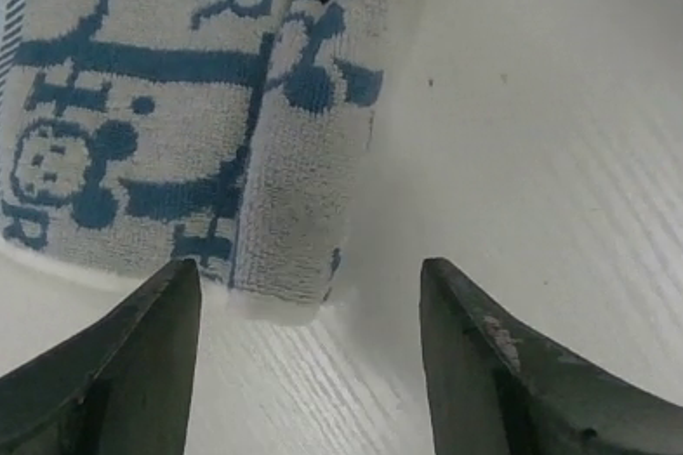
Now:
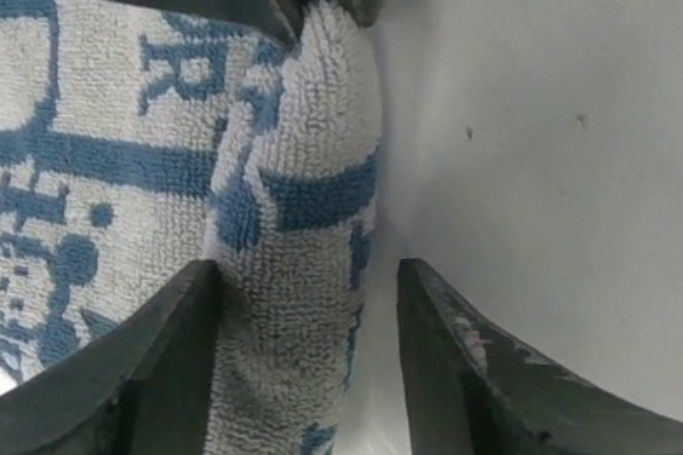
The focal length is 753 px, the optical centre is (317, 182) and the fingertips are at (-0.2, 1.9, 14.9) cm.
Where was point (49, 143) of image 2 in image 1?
[91, 49]
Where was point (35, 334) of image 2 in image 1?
[69, 200]
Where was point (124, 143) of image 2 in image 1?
[170, 50]
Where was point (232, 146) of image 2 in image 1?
[290, 48]
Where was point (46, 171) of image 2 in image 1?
[86, 70]
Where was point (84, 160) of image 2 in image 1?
[127, 63]
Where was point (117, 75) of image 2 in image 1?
out of view
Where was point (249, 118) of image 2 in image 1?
[304, 30]
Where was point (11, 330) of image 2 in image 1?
[40, 199]
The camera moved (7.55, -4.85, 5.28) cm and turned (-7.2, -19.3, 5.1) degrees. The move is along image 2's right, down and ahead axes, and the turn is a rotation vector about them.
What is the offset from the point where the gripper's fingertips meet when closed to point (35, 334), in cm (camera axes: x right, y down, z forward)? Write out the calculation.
Match in image 1: (69, 200)
Lens distortion: small
Corrected for the turn = (69, 200) rotated by (7.2, 19.3, -5.1) degrees = (329, 116)
Disparity in x = 329 - 35 = 294 px
Pixels from centre = 329 - 317 = 12 px
Depth = (focal length * move right - pixels from centre * move ahead) / disparity = (753 * 7.55 - 12 * 5.28) / 294 = (5685.15 - 63.36) / 294 = 5621.79 / 294 = 19.1 cm
Right of the camera = (x - centre x) * depth / focal length = (35 - 317) * 19.1 / 753 = -7.2 cm
Down from the camera = (y - centre y) * depth / focal length = (334 - 182) * 19.1 / 753 = 3.9 cm
From the fingertips = (right, down, depth) - fingertips = (-7.2, 3.9, 19.1) - (-0.2, 1.9, 14.9) = (-7.0, 2.0, 4.2) cm
Between the fingers? no
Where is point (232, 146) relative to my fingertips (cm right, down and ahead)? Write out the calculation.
Match in image 1: (290, 48)
Lens distortion: small
Corrected for the turn = (290, 48) rotated by (7.2, 19.3, -5.1) degrees = (536, -70)
Disparity in x = 536 - 232 = 304 px
Pixels from centre = 536 - 317 = 219 px
Depth = (focal length * move right - pixels from centre * move ahead) / disparity = (753 * 7.55 - 219 * 5.28) / 304 = (5685.15 - 1156.32) / 304 = 4528.83 / 304 = 14.9 cm
Right of the camera = (x - centre x) * depth / focal length = (232 - 317) * 14.9 / 753 = -1.7 cm
Down from the camera = (y - centre y) * depth / focal length = (146 - 182) * 14.9 / 753 = -0.7 cm
From the fingertips = (right, down, depth) - fingertips = (-1.7, -0.7, 14.9) - (-0.2, 1.9, 14.9) = (-1.5, -2.6, 0.0) cm
Between the fingers? no
